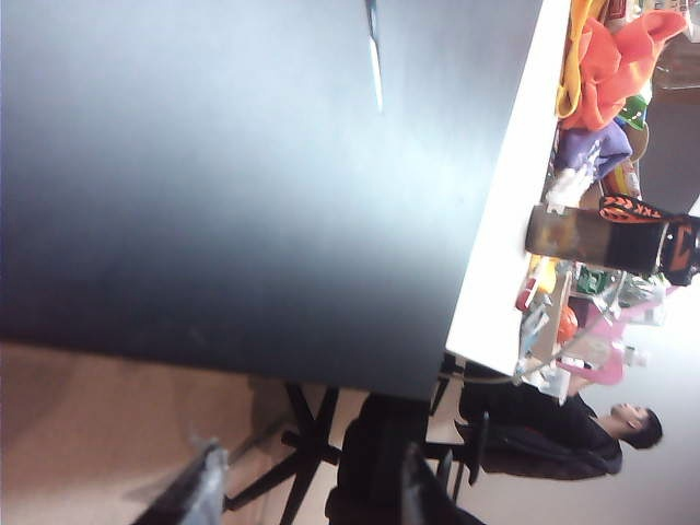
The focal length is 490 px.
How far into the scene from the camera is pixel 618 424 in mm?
2902

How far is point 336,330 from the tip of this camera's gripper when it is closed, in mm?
47

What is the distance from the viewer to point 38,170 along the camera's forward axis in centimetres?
6.1

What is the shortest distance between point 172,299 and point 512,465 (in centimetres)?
305.8

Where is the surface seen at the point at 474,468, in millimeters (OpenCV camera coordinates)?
(372, 664, 1616)

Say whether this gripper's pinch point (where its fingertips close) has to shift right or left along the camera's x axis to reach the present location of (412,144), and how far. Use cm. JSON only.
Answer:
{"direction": "right", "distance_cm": 2.7}

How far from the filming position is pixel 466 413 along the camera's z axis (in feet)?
9.806

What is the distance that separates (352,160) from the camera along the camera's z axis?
0.128 meters

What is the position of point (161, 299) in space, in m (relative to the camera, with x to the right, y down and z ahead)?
(-0.032, 0.006, 0.081)

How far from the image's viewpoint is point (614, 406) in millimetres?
2966

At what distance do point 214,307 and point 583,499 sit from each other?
11.731 feet

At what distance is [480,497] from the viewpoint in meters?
3.320

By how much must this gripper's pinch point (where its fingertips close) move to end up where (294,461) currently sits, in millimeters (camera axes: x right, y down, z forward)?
(-186, 559, 1412)

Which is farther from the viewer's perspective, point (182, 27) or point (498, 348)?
point (498, 348)

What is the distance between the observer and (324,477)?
1.845 metres

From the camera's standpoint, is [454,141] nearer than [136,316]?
No

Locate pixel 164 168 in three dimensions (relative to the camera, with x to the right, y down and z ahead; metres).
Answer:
(-0.030, -0.015, 0.077)

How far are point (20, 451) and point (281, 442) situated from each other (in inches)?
35.15

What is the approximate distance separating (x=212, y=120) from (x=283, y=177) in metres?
0.023

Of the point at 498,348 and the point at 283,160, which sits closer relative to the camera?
the point at 283,160

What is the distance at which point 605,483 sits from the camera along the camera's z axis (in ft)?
9.902

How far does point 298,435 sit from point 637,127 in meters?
1.306

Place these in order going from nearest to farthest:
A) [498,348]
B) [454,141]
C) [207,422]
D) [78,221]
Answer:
[78,221] → [454,141] → [498,348] → [207,422]

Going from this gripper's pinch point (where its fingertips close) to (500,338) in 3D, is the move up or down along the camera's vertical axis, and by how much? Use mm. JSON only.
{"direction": "down", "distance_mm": 56}

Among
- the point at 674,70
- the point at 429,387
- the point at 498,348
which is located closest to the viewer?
the point at 429,387

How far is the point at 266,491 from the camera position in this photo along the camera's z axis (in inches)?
56.27

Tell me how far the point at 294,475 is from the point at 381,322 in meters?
1.511
